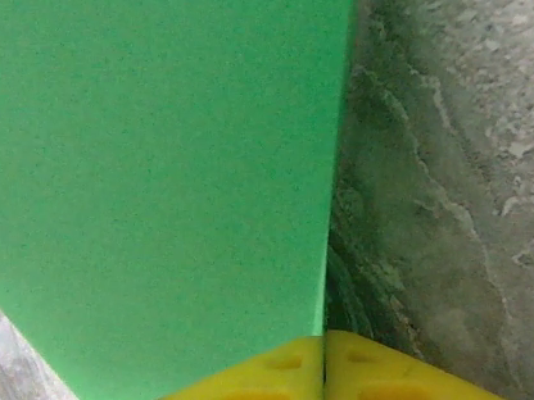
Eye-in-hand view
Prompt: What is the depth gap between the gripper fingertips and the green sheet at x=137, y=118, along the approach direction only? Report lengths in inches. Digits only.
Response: 0.7

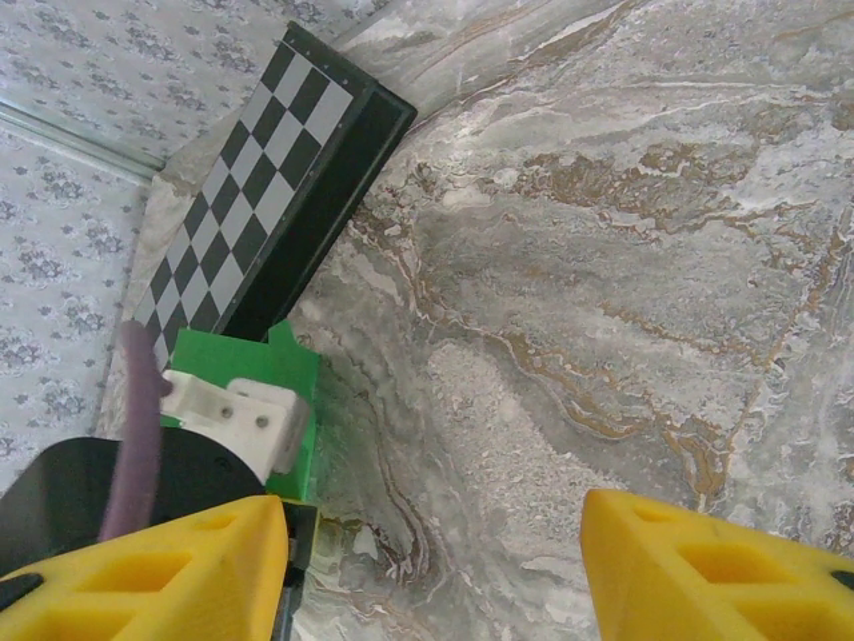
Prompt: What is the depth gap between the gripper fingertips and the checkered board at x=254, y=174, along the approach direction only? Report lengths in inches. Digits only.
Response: 15.0

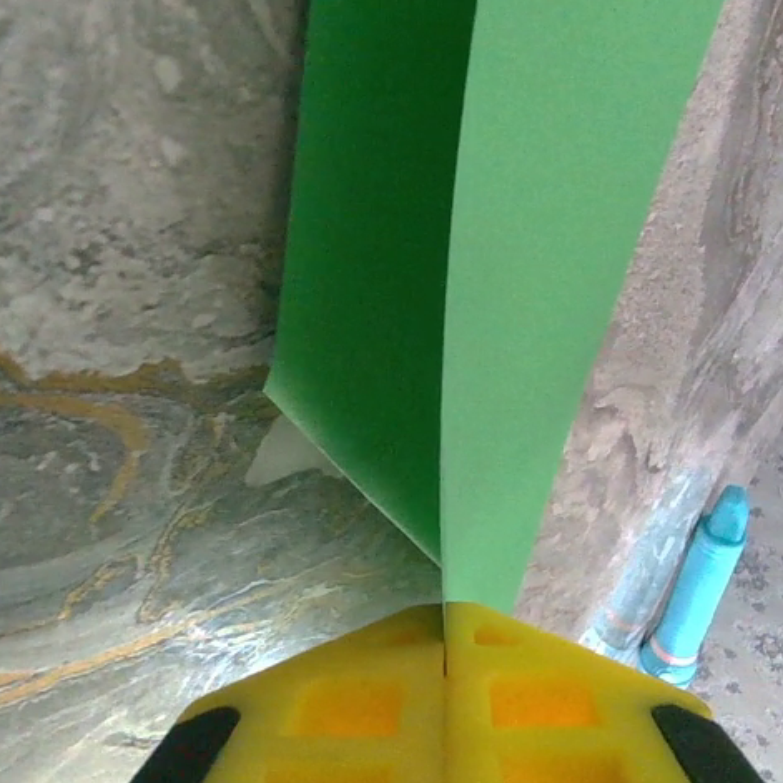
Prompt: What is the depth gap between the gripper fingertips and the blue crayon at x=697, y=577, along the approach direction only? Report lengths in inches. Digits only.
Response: 11.8

